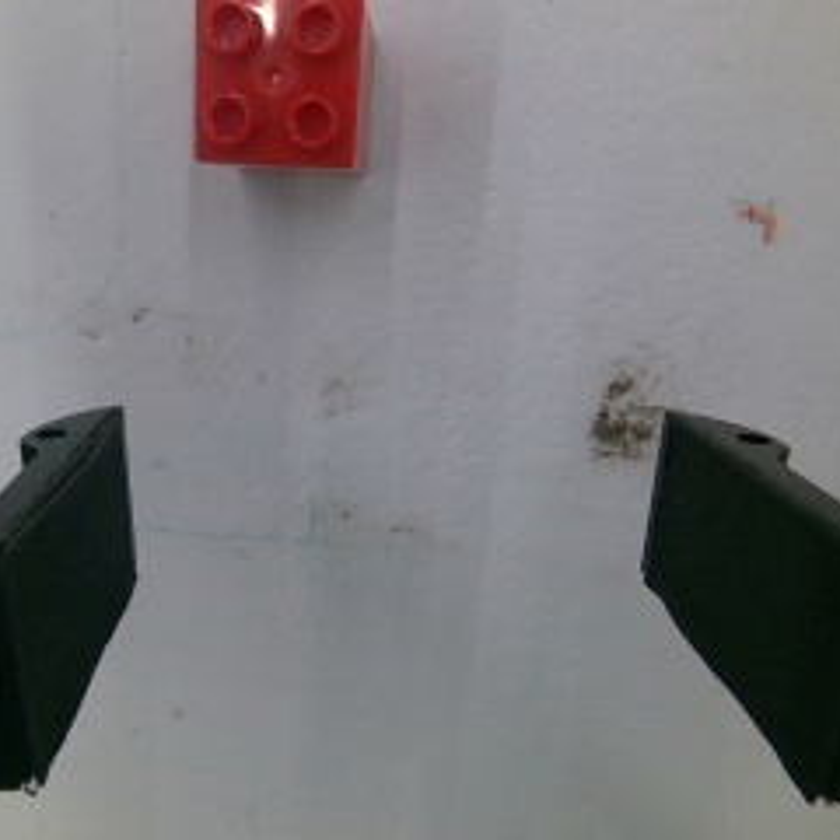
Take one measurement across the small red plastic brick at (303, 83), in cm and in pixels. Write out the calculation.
Actual size: about 3.1 cm
Edge pixels: (197, 79), (362, 86)
Apparent size = sqrt((362 - 197)^2 + (86 - 79)^2) = 165 px
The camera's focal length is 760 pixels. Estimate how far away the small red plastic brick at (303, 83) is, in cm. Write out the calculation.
Depth = focal length * actual size / apparent size = 760 * 3.1 / 165 = 14.3 cm
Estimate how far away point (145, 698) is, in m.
0.23
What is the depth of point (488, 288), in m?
0.18
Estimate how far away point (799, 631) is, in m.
0.08
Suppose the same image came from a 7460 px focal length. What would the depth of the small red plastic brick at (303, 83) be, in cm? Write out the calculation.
Depth = focal length * actual size / apparent size = 7460 * 3.1 / 165 = 140.2 cm
